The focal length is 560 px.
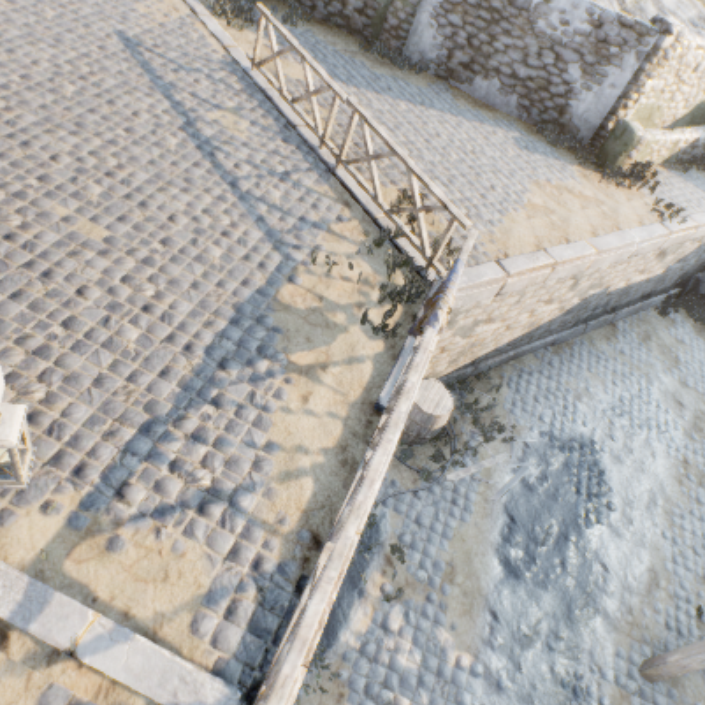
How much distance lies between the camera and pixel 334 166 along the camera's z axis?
35.3ft

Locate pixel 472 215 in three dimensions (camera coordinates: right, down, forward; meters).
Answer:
(2.36, -2.69, 11.27)

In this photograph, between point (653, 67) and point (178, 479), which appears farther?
point (653, 67)

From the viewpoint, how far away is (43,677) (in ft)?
14.3

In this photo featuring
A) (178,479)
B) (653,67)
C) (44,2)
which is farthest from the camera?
(653,67)

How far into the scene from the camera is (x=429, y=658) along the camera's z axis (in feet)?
28.3

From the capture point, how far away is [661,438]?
13.8 metres

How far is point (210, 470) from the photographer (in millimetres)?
5978

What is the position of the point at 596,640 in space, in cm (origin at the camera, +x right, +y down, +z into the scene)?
(427, 506, 972)

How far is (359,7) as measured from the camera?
49.6ft

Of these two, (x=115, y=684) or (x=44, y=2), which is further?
(x=44, y=2)

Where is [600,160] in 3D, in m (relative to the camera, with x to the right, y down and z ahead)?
(6.42, -4.94, 14.84)

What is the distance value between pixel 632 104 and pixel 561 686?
1336 cm

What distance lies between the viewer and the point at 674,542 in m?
11.8

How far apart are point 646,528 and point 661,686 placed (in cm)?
314

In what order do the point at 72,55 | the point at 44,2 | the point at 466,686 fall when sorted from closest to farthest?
the point at 466,686 → the point at 72,55 → the point at 44,2

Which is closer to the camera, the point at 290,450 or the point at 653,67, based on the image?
the point at 290,450

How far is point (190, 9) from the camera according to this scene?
13416 mm

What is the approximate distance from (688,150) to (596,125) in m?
4.13

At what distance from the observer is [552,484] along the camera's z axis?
38.6 feet

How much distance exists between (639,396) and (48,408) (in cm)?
1380

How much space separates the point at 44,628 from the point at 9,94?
333 inches

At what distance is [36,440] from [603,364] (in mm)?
13690
